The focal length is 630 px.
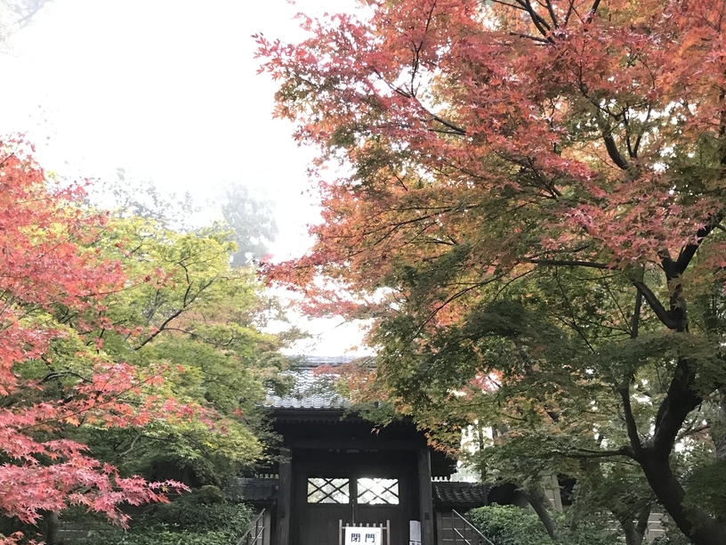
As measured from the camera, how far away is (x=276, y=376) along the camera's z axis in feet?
42.3

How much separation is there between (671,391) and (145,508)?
32.3 ft

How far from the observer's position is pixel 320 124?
5.57 meters

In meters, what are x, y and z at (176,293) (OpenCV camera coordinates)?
(-2.66, 0.30, 8.90)

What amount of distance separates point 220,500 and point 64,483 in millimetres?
7118

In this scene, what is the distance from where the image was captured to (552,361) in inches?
201

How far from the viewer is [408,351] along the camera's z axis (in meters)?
6.03

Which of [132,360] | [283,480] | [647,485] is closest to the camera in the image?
[647,485]

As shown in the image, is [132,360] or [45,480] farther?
[132,360]

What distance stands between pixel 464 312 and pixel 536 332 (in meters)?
1.74

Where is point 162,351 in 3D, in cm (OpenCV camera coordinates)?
(-277, 108, 863)

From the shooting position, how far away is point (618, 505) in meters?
6.40

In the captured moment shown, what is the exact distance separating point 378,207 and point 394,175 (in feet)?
1.04

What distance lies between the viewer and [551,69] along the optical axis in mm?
4705

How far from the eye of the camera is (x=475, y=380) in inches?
347

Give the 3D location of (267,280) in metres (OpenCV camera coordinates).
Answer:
(-0.99, 0.08, 6.49)

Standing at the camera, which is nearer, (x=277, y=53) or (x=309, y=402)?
(x=277, y=53)

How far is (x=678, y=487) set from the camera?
5.75m

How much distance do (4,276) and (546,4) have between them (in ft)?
16.6

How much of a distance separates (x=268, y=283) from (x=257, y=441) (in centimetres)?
503

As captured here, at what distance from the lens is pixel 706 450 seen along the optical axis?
9898 millimetres

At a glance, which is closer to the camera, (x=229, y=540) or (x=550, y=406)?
(x=550, y=406)

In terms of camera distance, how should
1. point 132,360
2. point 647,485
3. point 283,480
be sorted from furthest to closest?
point 283,480, point 132,360, point 647,485
